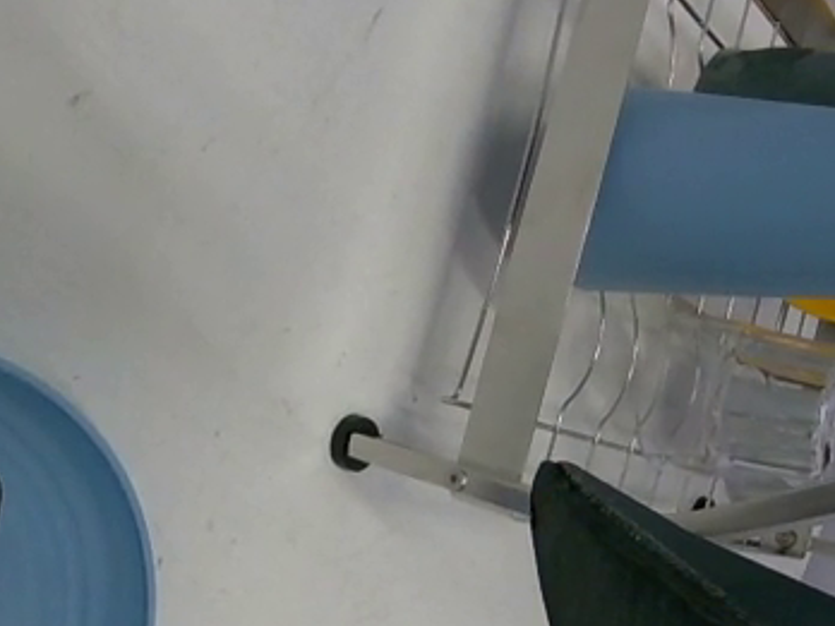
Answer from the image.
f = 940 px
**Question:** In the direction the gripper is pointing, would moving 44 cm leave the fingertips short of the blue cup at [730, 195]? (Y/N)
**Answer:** N

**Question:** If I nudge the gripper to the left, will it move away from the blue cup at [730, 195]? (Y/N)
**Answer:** Y

